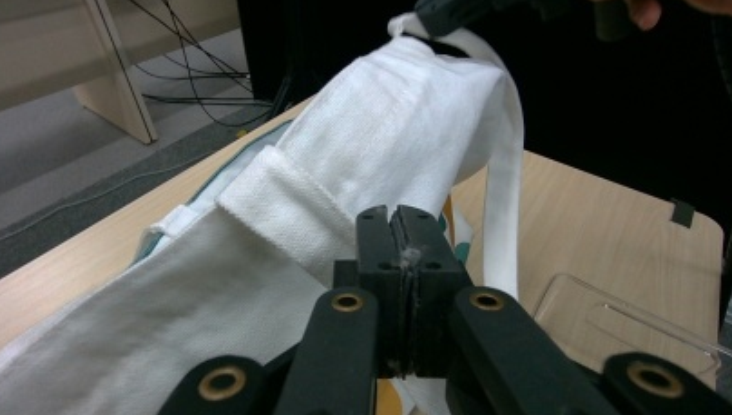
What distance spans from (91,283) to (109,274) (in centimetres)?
1.7

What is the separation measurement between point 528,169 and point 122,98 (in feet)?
5.023

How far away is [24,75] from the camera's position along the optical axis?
46.03 inches

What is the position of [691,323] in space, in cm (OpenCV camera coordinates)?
(32.0, 11.4, 38.8)

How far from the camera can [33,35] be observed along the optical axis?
114.6 centimetres

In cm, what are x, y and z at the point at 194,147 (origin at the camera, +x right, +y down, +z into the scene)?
(-69.2, -24.2, 157.7)

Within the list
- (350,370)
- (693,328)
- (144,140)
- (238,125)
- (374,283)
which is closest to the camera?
(350,370)

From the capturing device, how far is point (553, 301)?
398 mm

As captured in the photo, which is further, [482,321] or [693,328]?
[693,328]

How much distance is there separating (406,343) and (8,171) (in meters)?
1.862

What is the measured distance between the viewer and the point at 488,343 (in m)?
0.060

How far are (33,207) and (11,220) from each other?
69 millimetres

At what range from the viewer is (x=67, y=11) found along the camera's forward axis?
3.917 feet

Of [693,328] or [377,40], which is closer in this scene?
[693,328]

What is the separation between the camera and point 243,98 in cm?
184.7

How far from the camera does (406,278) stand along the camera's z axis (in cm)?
8.2

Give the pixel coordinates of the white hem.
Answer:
[285,214]

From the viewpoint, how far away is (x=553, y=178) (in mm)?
542
